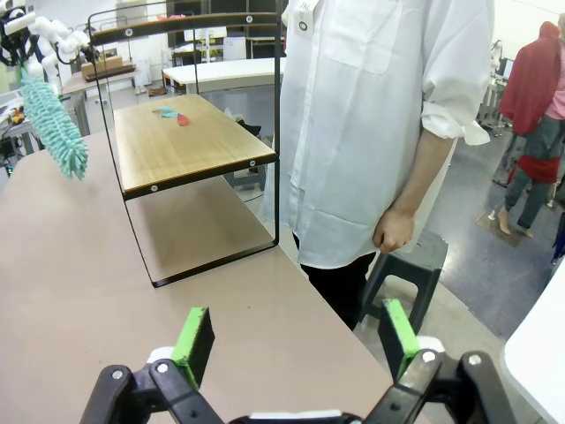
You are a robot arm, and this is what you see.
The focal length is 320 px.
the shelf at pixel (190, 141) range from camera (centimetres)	46.5
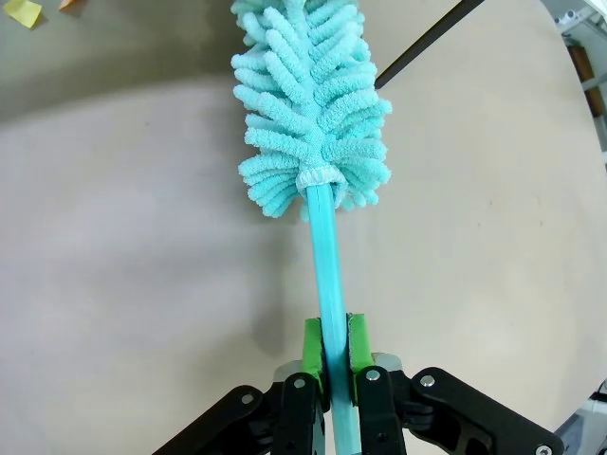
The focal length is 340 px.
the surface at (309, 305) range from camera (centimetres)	21.4
